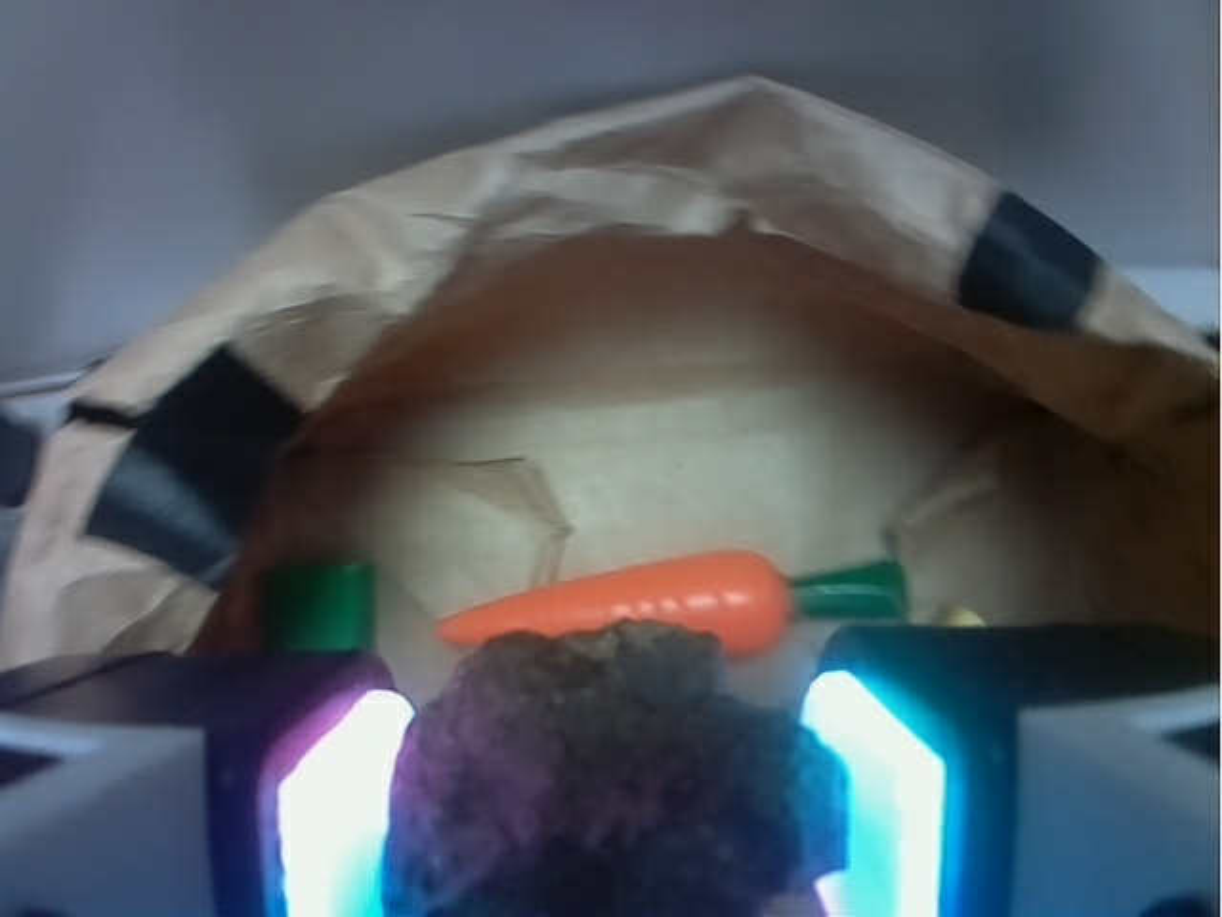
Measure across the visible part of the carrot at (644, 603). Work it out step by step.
True span ≈ 12.3 cm
Opposite edges: (484, 603), (902, 603)
Span in the image = 902 − 484 = 418 px
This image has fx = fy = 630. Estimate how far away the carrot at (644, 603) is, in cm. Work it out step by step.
Depth = focal length × true span ÷ span in the image = 630 × 12.3 ÷ 418 = 18.5 cm
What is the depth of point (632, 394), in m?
0.20
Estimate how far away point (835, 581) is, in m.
0.18
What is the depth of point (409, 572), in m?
0.20
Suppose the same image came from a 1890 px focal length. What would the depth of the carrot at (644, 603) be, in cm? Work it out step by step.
Depth = focal length × true span ÷ span in the image = 1890 × 12.3 ÷ 418 = 55.6 cm
